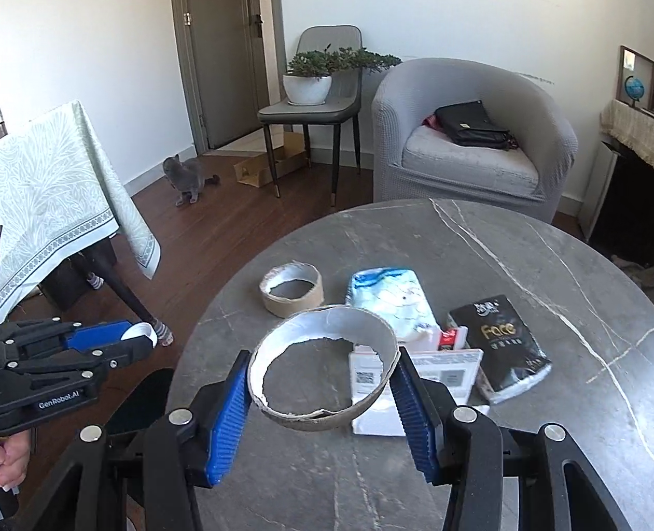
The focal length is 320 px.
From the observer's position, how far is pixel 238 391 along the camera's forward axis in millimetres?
91

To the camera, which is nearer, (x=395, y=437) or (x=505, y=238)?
(x=395, y=437)

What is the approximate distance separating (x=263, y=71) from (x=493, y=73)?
2046 millimetres

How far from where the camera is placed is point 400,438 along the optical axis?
165 mm

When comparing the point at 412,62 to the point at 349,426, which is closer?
the point at 349,426

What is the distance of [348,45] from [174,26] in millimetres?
1333

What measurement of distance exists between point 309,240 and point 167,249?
44.47 inches

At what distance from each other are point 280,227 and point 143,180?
1251mm

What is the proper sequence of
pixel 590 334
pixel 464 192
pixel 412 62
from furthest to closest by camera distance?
pixel 412 62
pixel 464 192
pixel 590 334

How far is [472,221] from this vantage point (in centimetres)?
34.2

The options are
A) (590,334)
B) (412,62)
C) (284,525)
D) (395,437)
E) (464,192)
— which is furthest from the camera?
(412,62)

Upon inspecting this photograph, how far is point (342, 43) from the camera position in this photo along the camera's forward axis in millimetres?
1265

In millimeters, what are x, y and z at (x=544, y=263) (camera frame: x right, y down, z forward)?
(229, -3, 278)

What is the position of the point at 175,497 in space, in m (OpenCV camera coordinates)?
(-0.029, 0.045, 0.044)

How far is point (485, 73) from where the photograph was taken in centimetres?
110.0

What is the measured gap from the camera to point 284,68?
1551 millimetres

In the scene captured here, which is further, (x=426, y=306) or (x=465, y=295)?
(x=465, y=295)

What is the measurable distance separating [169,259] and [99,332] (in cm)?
109.6

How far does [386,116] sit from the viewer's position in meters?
0.909

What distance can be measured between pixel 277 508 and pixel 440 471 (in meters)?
0.124

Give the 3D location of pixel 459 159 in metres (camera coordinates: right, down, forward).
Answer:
(0.426, -0.342, 0.925)

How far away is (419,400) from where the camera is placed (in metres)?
0.081

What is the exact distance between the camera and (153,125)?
176.9 centimetres
